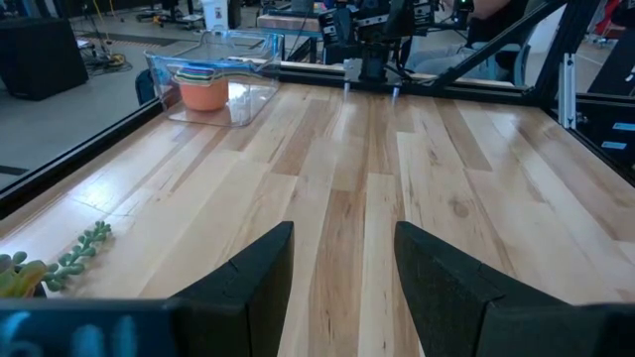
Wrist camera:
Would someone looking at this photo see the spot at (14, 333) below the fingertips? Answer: Yes.
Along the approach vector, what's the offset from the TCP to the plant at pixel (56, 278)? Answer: 113 mm more.
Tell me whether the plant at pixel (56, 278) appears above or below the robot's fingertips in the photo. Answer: In the photo, the plant at pixel (56, 278) is below the robot's fingertips.
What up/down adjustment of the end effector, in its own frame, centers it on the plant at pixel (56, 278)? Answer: Move 103 mm down.
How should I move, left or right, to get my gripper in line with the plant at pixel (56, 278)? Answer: I'm going with left.
